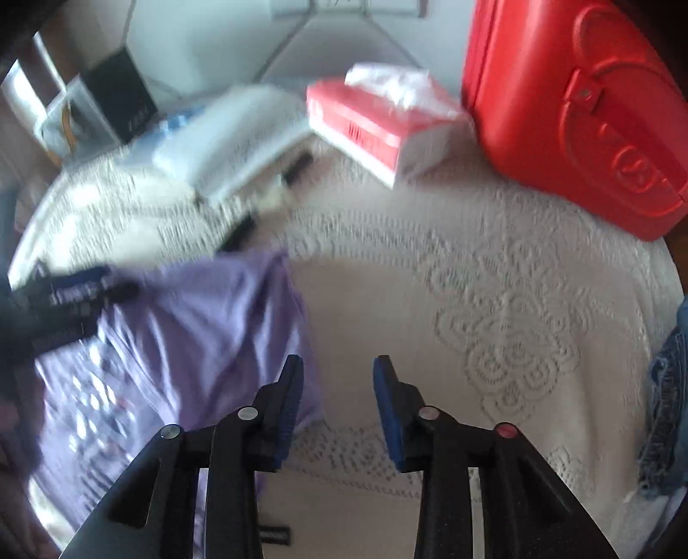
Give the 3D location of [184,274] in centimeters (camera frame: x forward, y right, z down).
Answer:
(16.5, -10.9, -1.4)

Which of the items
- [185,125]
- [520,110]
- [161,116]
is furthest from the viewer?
[161,116]

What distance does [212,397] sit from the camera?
0.142m

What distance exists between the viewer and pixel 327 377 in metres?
0.151

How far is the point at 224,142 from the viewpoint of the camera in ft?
0.731

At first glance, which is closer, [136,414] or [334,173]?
[136,414]

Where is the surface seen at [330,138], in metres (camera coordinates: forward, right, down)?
(0.214, -0.007, -0.142)

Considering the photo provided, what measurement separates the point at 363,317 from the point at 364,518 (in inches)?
5.07

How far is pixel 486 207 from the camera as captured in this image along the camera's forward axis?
0.186 meters

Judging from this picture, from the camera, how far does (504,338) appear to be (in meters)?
0.149

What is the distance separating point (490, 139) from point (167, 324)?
28.4 cm

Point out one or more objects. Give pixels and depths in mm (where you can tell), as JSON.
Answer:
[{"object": "shirt", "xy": [193, 326], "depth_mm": 159}, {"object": "bare lace cloth", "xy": [494, 335]}]

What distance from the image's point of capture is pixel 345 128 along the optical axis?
0.611ft

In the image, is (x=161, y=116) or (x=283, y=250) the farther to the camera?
(x=161, y=116)

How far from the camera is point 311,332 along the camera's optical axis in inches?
6.36

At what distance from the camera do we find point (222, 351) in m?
0.153

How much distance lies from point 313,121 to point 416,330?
0.686 ft

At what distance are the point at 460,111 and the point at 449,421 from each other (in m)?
0.210
